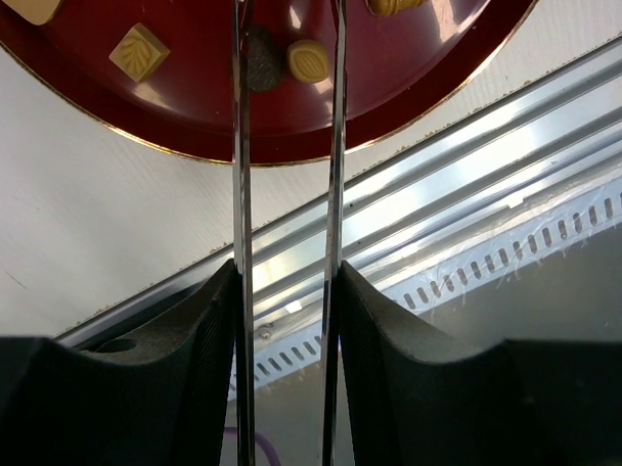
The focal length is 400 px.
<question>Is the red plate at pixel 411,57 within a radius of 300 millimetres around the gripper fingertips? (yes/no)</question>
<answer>yes</answer>
